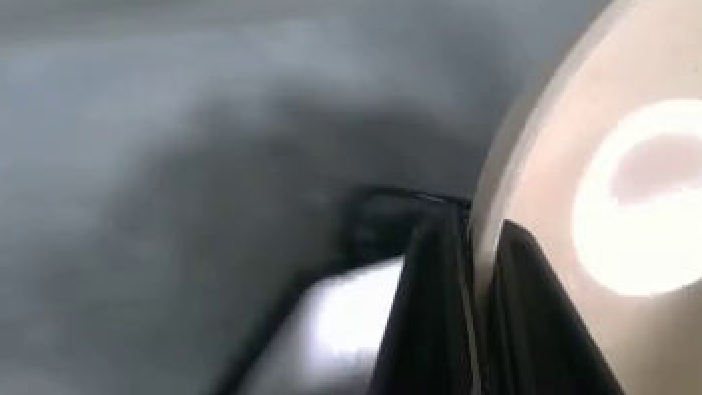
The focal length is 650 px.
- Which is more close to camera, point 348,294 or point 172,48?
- Point 348,294
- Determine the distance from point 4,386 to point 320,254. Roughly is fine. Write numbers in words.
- Thirty-two centimetres
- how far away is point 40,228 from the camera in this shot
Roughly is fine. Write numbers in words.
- Sixty-two centimetres
